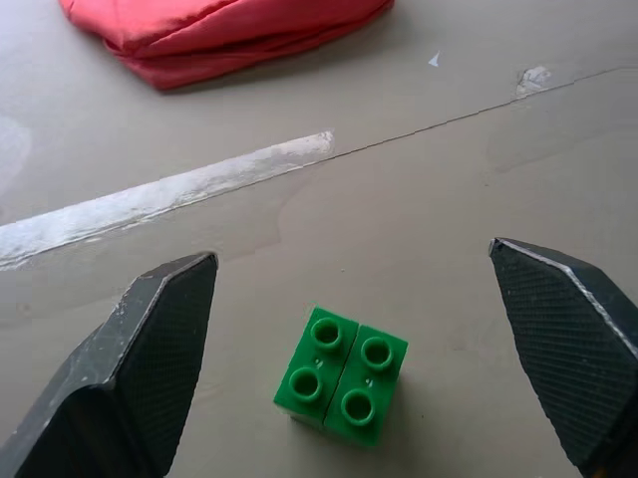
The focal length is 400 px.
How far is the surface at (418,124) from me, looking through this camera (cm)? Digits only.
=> 22.1
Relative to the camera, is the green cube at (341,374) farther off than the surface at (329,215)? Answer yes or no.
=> No.
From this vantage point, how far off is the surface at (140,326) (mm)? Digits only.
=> 63
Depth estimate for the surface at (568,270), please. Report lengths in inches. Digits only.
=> 2.9
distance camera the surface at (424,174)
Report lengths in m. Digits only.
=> 0.202
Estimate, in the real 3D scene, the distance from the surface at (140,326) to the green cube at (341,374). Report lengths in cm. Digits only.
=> 7.3
